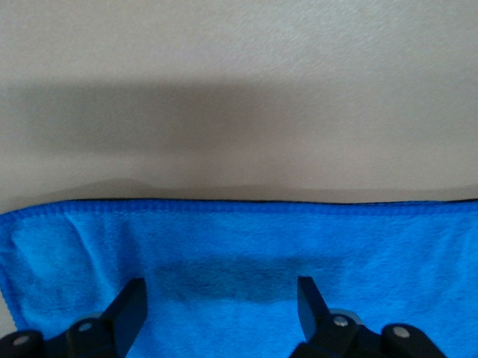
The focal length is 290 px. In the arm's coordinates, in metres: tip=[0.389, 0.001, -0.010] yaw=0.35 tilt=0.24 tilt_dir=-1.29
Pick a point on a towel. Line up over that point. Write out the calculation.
Towel: pixel (219, 264)
Where the gripper would land: (221, 285)
Offset right in the picture ≈ 0.000 m
Offset up in the picture ≈ 0.015 m
Picture right, in the arm's axes = (cos(yaw), sin(yaw)) = (cos(0.35), sin(0.35)) = (0.939, 0.343)
Picture up, in the arm's axes = (-sin(yaw), cos(yaw)) = (-0.343, 0.939)
Move = offset right × picture right + offset up × picture up = 0.000 × (0.939, 0.343) + 0.015 × (-0.343, 0.939) = (-0.005, 0.014) m
Target = tip + move = (0.389, 0.001) + (-0.005, 0.014) = (0.384, 0.015) m
Length of the move = √((-0.005)² + 0.014²) = 0.015 m
Lined up before the move (within 0.02 m)? 0.015 < 0.02, so yes
